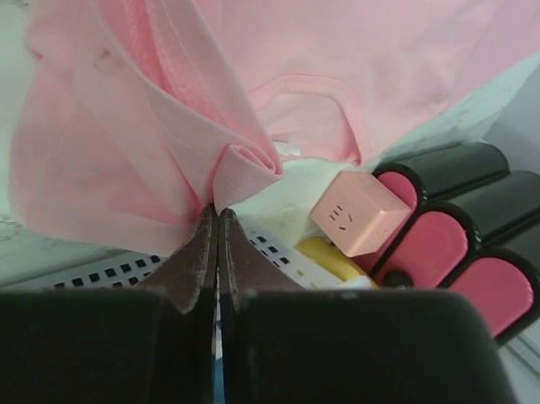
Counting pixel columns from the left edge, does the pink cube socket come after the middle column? yes
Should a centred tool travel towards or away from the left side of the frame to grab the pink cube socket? away from
